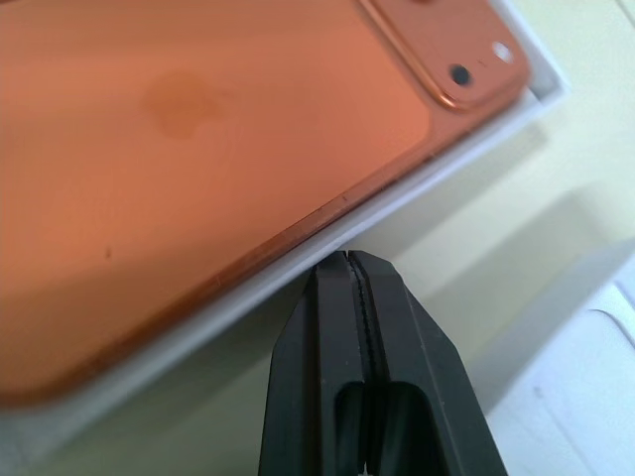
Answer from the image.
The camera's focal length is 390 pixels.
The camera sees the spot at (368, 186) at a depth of 94mm.
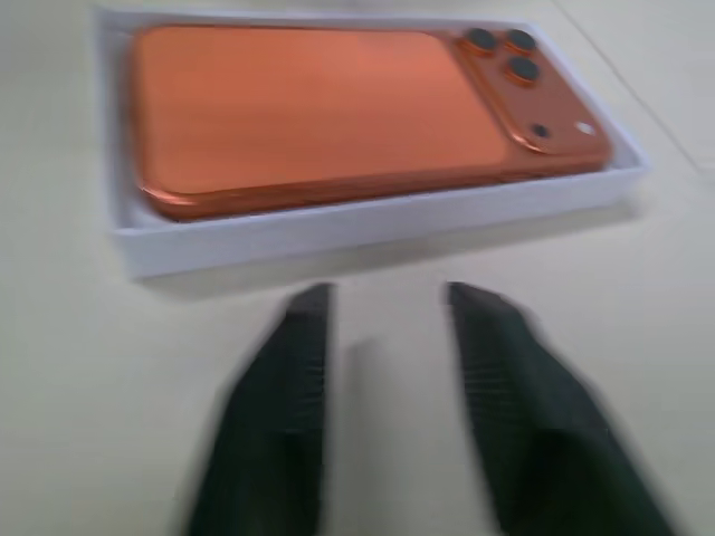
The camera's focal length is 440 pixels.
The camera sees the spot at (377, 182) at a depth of 130mm.
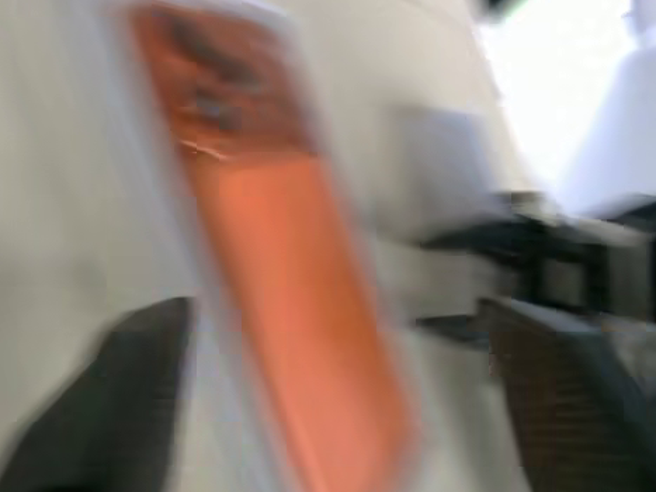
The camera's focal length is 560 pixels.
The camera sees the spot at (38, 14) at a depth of 134mm.
